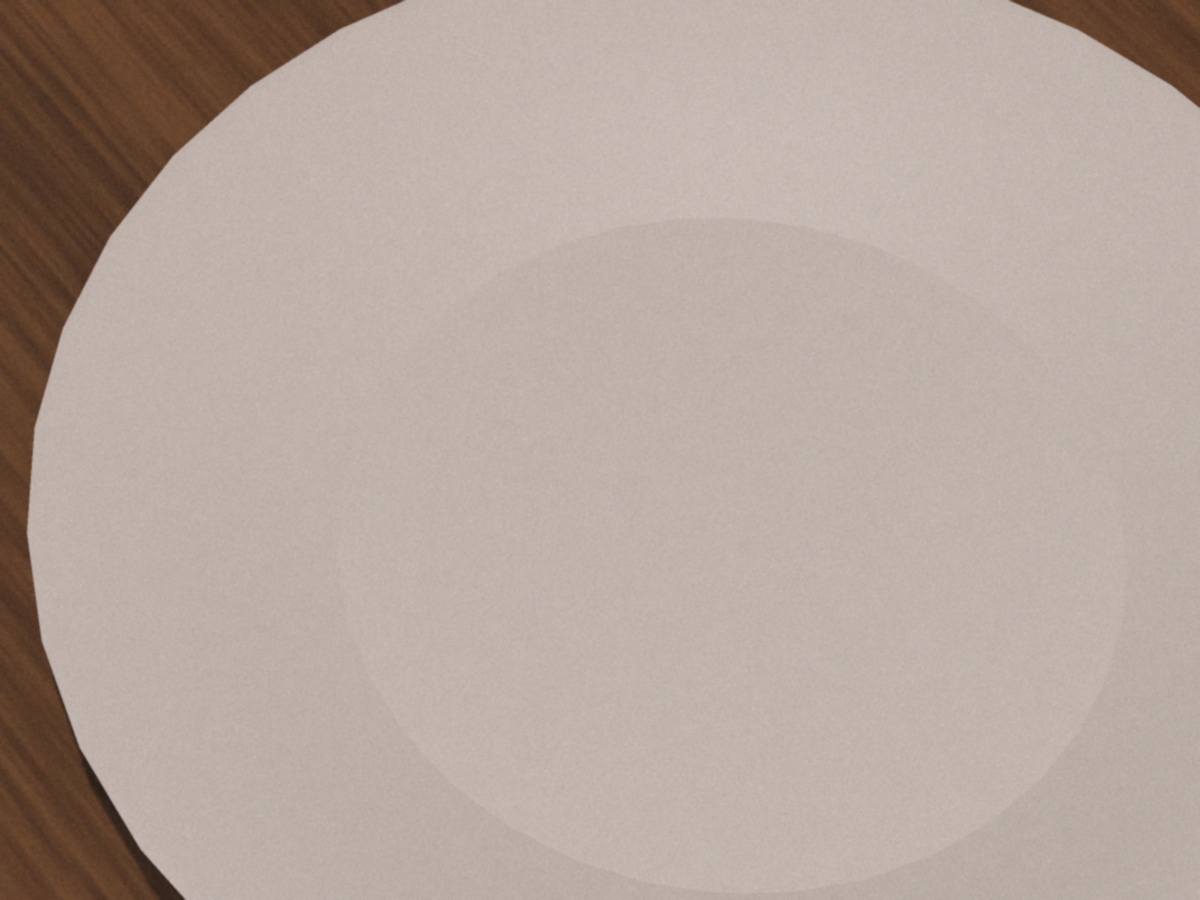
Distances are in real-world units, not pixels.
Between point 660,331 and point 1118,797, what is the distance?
11.9 centimetres

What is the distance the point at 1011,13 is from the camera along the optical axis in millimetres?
609

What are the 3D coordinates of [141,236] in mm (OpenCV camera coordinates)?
(-80, -37, 574)

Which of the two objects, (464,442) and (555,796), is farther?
(464,442)

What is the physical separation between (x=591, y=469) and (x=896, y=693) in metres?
0.067

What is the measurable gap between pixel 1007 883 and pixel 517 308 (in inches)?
5.48

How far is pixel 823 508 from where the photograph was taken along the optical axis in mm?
571

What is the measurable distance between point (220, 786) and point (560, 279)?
123 millimetres

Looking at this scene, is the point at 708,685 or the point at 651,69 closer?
the point at 708,685

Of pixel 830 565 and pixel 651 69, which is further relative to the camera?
pixel 651 69

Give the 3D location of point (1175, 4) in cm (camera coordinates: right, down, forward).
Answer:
(11.2, -8.7, 64.2)

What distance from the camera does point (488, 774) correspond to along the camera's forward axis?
1.772 feet

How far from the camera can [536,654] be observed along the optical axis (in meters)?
0.553

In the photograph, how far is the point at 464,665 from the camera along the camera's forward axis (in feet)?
1.808

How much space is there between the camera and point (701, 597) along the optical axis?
560 mm

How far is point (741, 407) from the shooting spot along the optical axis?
582 millimetres

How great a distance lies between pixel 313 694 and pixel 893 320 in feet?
0.422

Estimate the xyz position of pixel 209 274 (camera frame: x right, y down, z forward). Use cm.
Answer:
(-6.8, -3.1, 57.7)

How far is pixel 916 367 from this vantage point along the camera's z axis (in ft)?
1.928

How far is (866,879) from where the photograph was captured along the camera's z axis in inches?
20.96

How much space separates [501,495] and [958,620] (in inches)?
3.20
